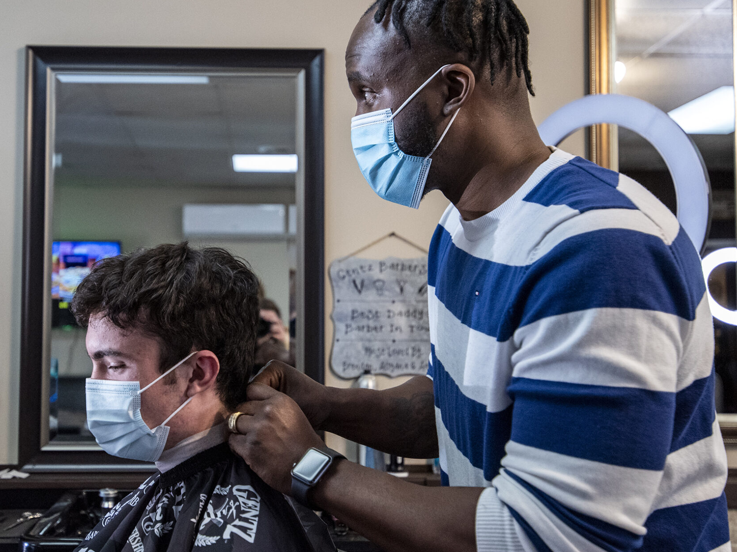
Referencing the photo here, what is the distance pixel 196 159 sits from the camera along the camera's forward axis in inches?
95.3

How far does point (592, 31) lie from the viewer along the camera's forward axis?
2557mm

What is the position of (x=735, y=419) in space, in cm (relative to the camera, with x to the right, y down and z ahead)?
(124, 49, 244)

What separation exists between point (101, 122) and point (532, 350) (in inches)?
80.6

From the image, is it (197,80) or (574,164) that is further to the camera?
(197,80)

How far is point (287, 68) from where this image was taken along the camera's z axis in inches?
97.4

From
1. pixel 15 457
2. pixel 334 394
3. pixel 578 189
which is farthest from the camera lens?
pixel 15 457

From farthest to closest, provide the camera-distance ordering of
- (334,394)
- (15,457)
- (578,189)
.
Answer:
1. (15,457)
2. (334,394)
3. (578,189)

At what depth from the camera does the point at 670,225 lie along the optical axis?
35.4 inches

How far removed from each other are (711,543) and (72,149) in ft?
7.28

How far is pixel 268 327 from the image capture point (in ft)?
7.84

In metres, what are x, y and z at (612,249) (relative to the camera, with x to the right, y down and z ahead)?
(0.27, -0.03, 0.79)

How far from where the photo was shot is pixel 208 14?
97.5 inches

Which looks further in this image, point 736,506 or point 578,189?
point 736,506

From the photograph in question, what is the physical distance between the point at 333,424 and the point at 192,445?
10.6 inches

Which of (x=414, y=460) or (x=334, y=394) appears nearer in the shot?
(x=334, y=394)

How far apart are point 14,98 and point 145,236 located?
0.68m

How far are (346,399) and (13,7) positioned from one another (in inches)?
78.7

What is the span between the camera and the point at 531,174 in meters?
1.02

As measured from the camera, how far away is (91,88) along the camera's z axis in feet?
7.97

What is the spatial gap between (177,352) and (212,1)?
167cm

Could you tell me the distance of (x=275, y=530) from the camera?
1134 mm

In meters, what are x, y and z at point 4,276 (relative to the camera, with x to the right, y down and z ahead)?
(-1.26, 0.00, 2.37)
